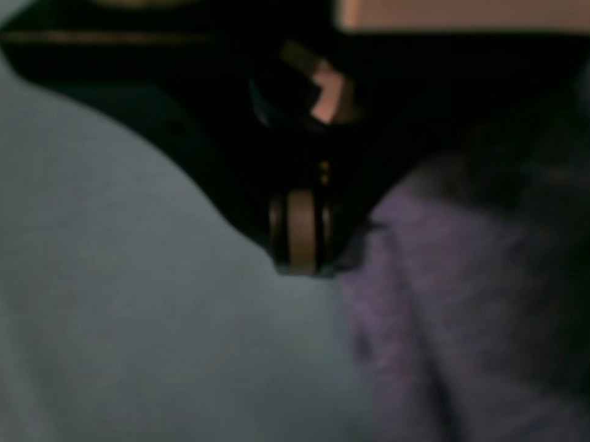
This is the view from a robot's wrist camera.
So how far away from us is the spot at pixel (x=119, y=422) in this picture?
approximately 10.4 centimetres
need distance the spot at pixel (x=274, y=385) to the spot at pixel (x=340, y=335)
approximately 2.9 centimetres
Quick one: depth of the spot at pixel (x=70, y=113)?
approximately 10.1 centimetres
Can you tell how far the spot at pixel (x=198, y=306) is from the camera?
approximately 10.8 centimetres
